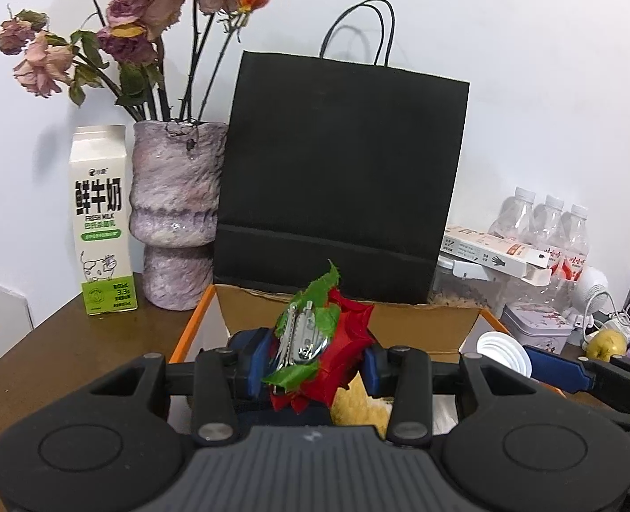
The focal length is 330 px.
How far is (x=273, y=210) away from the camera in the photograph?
361mm

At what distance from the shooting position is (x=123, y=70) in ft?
0.984

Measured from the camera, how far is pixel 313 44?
39.1 centimetres

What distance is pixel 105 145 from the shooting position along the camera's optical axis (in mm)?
317

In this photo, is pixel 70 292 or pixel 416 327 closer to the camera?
pixel 416 327

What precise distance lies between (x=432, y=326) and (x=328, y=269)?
14.6 centimetres

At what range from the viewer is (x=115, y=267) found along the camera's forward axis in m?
0.359

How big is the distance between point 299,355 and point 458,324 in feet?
1.056

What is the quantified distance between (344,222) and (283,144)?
10.7 cm

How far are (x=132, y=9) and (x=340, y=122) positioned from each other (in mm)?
243

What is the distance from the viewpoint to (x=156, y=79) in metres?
0.297

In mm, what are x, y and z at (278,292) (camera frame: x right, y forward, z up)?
(-42, 377, -42)

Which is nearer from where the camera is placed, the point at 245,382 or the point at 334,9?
the point at 245,382

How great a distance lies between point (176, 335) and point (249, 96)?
11.23 inches

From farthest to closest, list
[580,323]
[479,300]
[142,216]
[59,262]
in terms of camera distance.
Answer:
[59,262] → [580,323] → [479,300] → [142,216]

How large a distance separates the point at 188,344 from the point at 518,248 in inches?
15.21

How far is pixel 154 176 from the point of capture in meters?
0.336

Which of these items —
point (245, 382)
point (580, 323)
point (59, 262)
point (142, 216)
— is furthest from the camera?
point (59, 262)

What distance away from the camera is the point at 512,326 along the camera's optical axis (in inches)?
15.36

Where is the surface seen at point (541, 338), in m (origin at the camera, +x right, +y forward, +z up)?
(0.308, 0.363, -0.112)

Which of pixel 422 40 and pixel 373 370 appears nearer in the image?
pixel 373 370

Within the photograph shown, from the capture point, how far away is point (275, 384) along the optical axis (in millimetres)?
116

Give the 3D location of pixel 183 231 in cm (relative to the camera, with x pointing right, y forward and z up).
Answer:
(-15.2, 36.2, 2.9)
